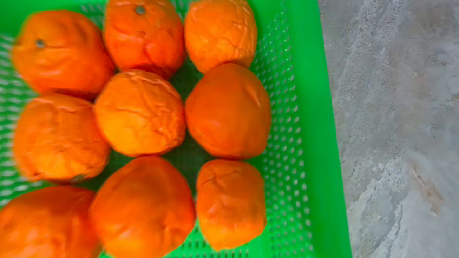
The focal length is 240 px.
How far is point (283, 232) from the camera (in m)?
0.188
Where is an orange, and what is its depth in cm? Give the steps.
Pixel: (143, 213)
Opposite edges: (121, 167), (165, 255)
Apparent size = sqrt((165 - 121)^2 + (255 - 167)^2) = 98 px
Real size: about 6.6 cm
Depth = focal length * real size / apparent size = 240 * 6.6 / 98 = 16.2 cm
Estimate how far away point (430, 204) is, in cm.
24.9
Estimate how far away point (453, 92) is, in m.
0.271
